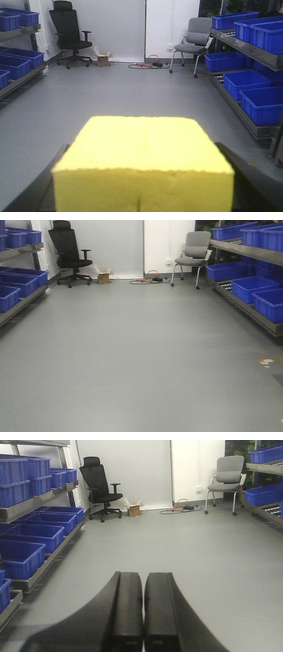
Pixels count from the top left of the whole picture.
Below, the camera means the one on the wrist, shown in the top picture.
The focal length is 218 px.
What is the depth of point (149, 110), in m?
2.39
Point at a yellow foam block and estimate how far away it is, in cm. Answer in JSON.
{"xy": [141, 159], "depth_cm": 7.3}
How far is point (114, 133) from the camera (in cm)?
9.1
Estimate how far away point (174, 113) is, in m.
2.33
